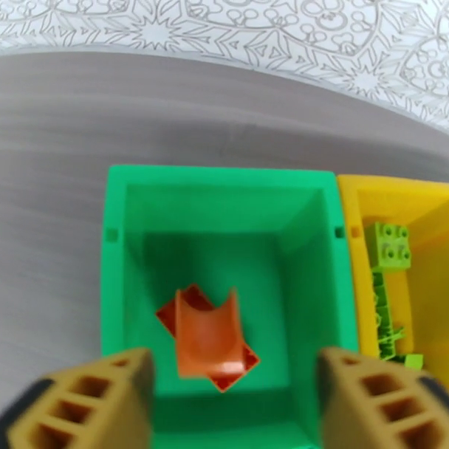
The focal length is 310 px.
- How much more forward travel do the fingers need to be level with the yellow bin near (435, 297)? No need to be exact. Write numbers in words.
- nine centimetres
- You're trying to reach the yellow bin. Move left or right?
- right
